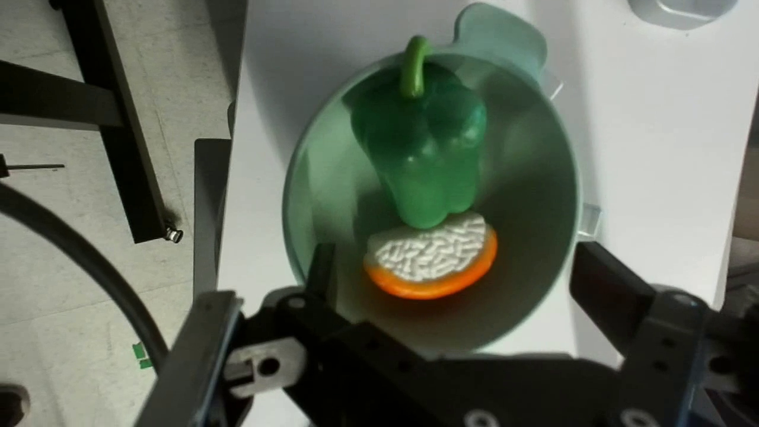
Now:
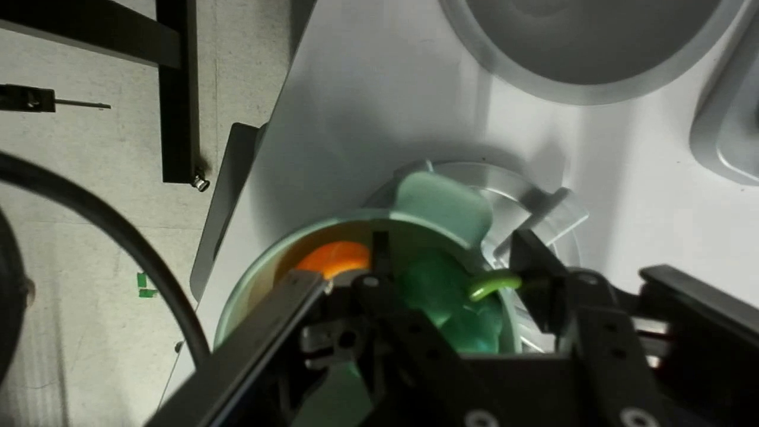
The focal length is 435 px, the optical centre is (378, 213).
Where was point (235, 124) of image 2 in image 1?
[197, 142]
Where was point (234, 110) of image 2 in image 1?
[188, 153]
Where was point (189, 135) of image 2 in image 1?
[149, 190]
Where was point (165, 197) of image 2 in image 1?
[141, 259]
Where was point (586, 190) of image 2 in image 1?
[551, 71]
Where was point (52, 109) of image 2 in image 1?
[6, 174]
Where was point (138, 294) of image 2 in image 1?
[139, 366]
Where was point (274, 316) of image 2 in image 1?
on the gripper
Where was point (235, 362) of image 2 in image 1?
on the gripper
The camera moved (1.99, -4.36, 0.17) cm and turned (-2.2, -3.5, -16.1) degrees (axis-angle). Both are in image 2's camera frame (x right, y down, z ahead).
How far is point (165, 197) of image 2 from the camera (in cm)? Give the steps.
In image 1: (141, 259)
Lens distortion: small
With the camera's turn undone = (141, 259) rotated by (2.2, 3.5, 16.1) degrees = (173, 180)
Shift in y = 180 - 197 = -17 px
Pixels from centre = 180 - 213 = -33 px
Depth = (focal length × move down - pixels from centre × move ahead) / shift = (435 × (-4.36) - (-33) × 0.17) / (-17) = (-1896.6 - (-5.61)) / (-17) = -1890.99 / (-17) = 111.2 cm
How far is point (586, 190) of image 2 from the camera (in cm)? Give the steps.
In image 1: (551, 71)
Lens distortion: small
With the camera's turn undone = (551, 71) rotated by (2.2, 3.5, 16.1) degrees = (621, 108)
Shift in y = 108 - 190 = -82 px
Pixels from centre = 108 - 213 = -105 px
Depth = (focal length × move down - pixels from centre × move ahead) / shift = (435 × (-4.36) - (-105) × 0.17) / (-82) = (-1896.6 - (-17.85)) / (-82) = -1878.75 / (-82) = 22.9 cm
